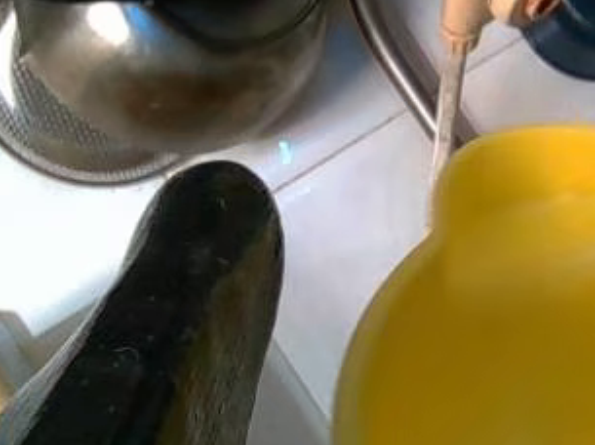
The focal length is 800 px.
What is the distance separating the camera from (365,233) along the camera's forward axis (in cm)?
54.5

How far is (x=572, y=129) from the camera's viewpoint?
16.0 cm

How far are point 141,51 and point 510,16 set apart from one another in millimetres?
198

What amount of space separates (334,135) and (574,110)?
0.594 feet

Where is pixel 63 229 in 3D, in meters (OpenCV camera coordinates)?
(-0.149, 0.004, 0.542)

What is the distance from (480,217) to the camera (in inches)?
6.30

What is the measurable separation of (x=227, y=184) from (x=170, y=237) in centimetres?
1.8

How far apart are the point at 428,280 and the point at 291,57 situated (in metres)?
0.336

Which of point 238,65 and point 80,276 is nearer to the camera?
point 238,65

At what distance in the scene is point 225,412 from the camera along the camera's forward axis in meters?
0.080

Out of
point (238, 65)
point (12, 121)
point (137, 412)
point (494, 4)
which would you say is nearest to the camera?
point (137, 412)

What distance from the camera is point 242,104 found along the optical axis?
0.466m

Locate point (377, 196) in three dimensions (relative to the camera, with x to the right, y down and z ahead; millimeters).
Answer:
(57, -19, 549)

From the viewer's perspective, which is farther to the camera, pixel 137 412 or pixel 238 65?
pixel 238 65

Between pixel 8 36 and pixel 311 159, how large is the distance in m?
0.200

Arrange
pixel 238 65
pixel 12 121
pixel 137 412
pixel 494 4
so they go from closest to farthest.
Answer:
pixel 137 412 → pixel 494 4 → pixel 238 65 → pixel 12 121

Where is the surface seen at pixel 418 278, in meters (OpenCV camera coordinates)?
(0.021, 0.010, 0.138)

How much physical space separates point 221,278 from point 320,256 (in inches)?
18.31

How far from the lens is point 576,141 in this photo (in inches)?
6.34

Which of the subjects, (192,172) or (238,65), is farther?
(238,65)

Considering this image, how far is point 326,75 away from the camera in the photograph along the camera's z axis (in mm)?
557

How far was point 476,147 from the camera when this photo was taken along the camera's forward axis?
6.47 inches

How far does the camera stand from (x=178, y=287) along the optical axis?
0.245ft
